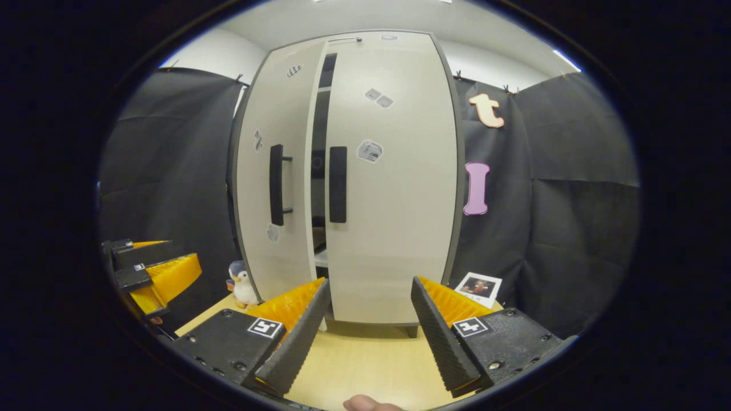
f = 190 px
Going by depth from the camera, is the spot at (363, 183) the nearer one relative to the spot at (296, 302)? no
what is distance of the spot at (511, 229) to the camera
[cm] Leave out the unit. 69.5
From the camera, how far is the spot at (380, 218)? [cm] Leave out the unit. 33.8
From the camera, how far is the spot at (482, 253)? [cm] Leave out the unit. 74.5
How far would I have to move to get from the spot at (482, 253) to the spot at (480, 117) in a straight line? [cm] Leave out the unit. 76.6
